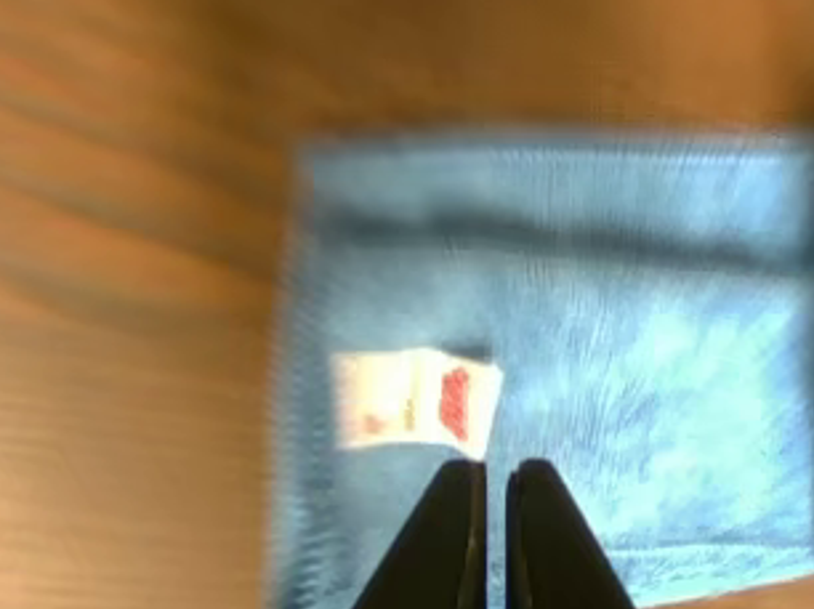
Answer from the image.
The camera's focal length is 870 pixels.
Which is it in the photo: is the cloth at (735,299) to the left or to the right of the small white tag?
right
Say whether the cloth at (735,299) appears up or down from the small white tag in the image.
up
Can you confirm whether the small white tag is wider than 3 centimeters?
No
